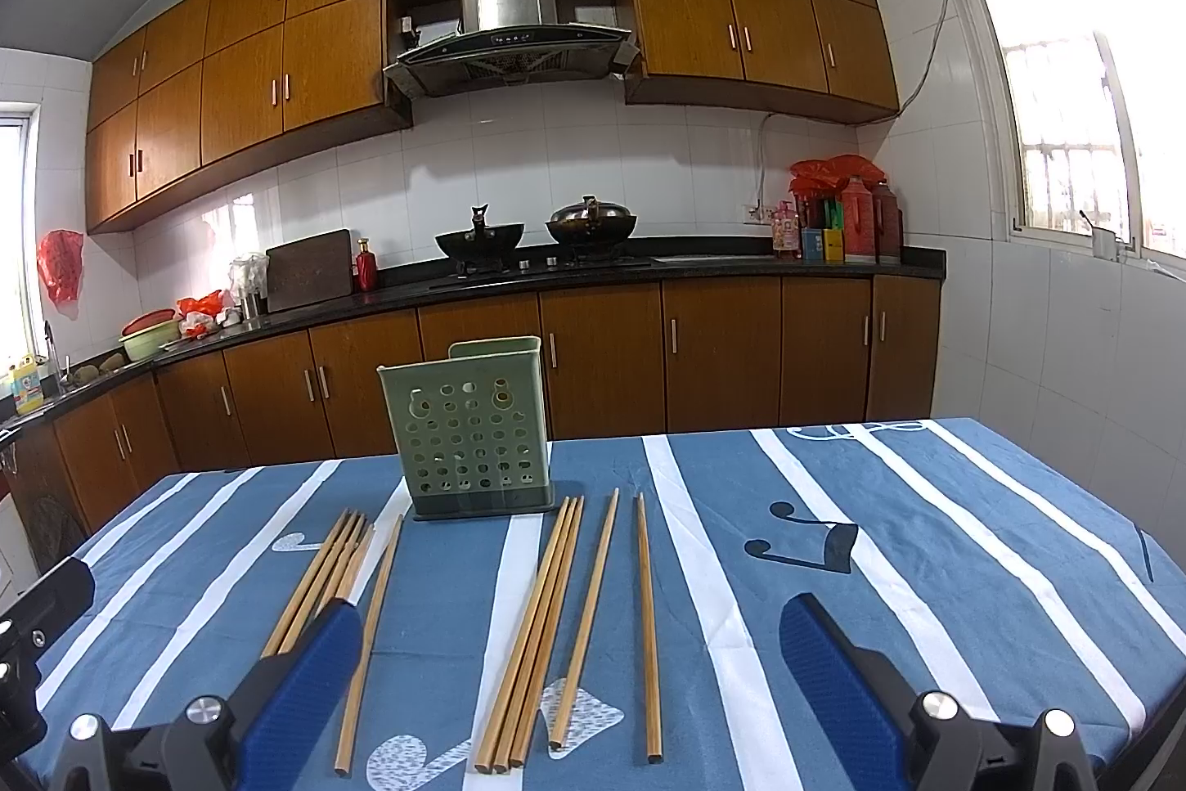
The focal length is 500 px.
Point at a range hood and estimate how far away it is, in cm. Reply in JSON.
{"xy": [514, 38], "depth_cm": 119.9}
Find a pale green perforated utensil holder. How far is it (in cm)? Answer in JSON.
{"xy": [464, 415], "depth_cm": 39.8}
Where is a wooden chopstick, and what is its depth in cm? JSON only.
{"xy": [605, 537], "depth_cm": 38.6}
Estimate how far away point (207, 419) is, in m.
1.497
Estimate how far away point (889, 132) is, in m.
1.486
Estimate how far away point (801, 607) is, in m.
0.103
